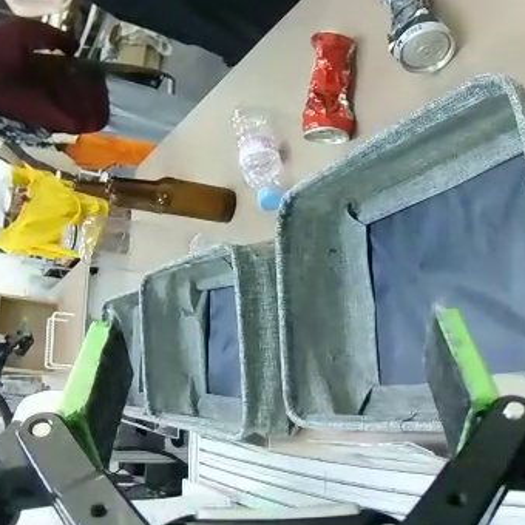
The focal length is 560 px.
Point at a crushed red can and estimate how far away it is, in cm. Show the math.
Location: (328, 116)
Edge pixels: (329, 31), (329, 142)
Apparent size = 142 - 31 = 111 px
Physical size ~ 12.4 cm
Distance from the camera = focal length * physical size / apparent size = 560 * 12.4 / 111 = 62.6 cm
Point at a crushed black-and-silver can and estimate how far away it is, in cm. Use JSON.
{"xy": [420, 40], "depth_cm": 47.3}
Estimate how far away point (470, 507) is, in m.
0.072
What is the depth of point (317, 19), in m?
0.722
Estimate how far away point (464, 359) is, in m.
0.112
